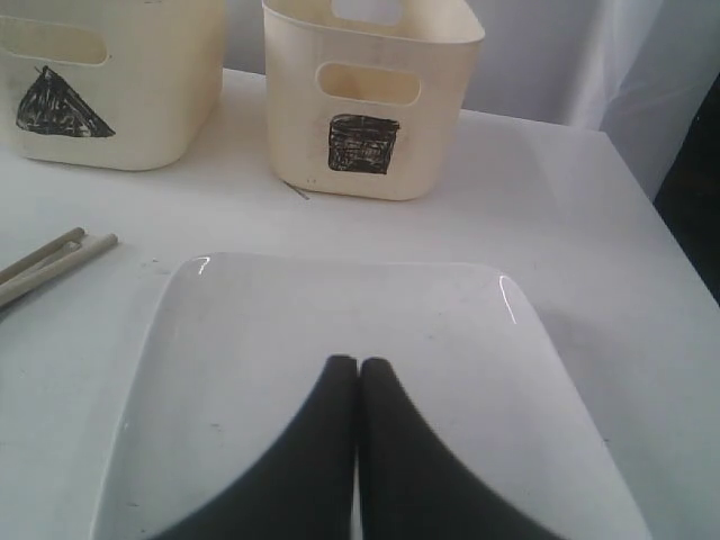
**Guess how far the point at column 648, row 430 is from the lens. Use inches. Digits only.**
13.1

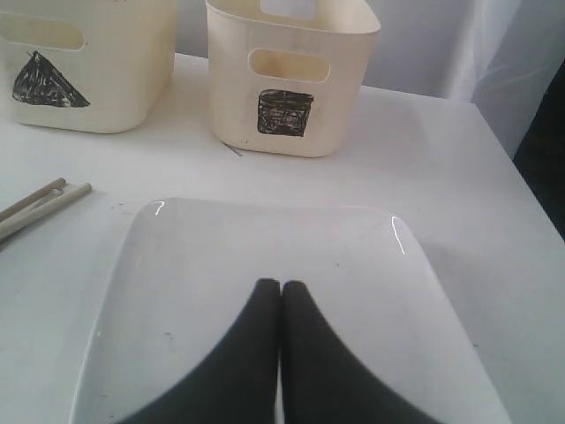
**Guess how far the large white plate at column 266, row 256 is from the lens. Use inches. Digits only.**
14.7

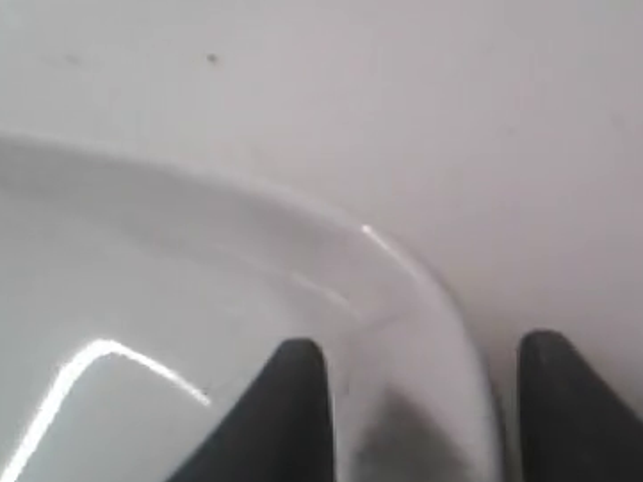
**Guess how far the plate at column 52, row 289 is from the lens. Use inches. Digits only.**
6.8

